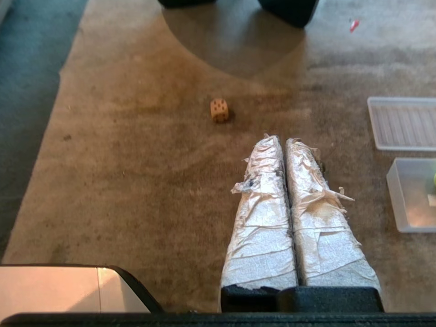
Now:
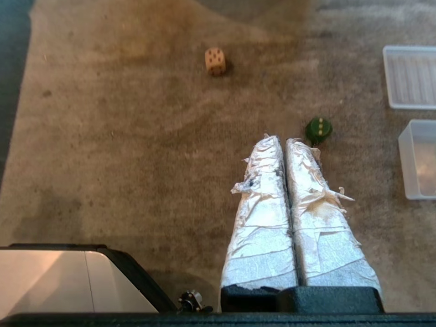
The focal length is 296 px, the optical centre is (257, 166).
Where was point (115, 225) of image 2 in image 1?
[120, 258]
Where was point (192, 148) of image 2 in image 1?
[196, 186]
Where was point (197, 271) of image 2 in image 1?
[198, 304]
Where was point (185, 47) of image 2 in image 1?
[193, 99]
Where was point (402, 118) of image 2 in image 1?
[389, 158]
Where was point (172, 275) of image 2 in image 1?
[173, 308]
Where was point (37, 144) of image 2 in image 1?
[53, 182]
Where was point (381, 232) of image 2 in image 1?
[377, 264]
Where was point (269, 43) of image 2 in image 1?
[267, 95]
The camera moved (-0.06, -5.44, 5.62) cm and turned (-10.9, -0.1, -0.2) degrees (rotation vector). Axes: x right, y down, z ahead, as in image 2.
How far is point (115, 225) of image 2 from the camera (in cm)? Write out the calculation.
Same point in image 1: (120, 258)
Lens distortion: small
With the camera's turn undone = (120, 258) rotated by (10.9, 0.1, 0.2) degrees = (126, 199)
Disparity in y = 199 - 225 = -26 px
Pixels from centre = 199 - 166 = 33 px
Depth = (focal length × move down - pixels from centre × move ahead) / disparity = (296 × (-5.44) - 33 × 5.62) / (-26) = (-1610.24 - 185.46) / (-26) = -1795.7 / (-26) = 69.1 cm
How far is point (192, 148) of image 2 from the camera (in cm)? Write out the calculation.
Same point in image 1: (196, 186)
Lens distortion: small
With the camera's turn undone = (196, 186) rotated by (10.9, 0.1, 0.2) degrees = (196, 129)
Disparity in y = 129 - 148 = -19 px
Pixels from centre = 129 - 166 = -37 px
Depth = (focal length × move down - pixels from centre × move ahead) / disparity = (296 × (-5.44) - (-37) × 5.62) / (-19) = (-1610.24 - (-207.94)) / (-19) = -1402.3 / (-19) = 73.8 cm
